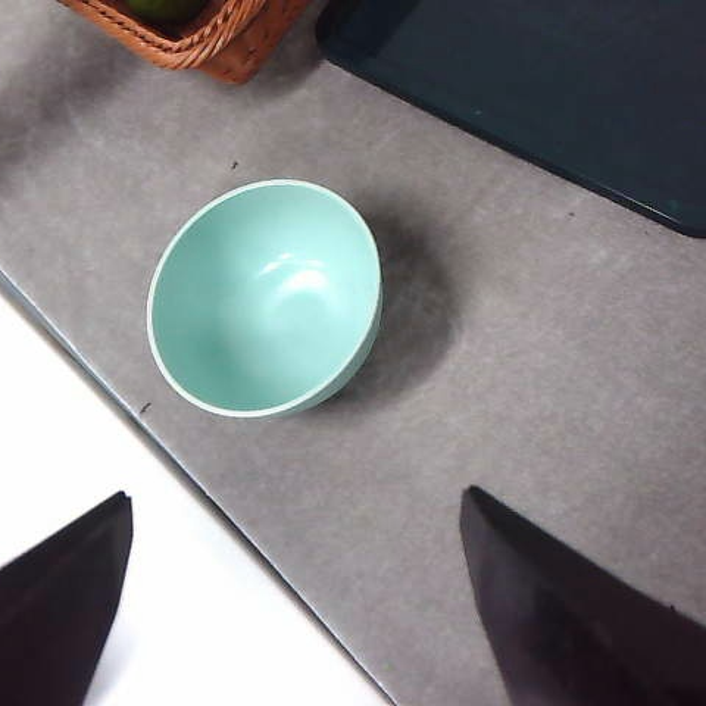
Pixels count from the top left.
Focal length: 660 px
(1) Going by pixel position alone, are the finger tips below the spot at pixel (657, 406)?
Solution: yes
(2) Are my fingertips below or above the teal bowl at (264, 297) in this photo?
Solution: below
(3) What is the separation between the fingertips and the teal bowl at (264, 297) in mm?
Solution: 255
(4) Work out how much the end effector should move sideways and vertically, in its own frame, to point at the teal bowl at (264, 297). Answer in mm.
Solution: left 17 and down 34
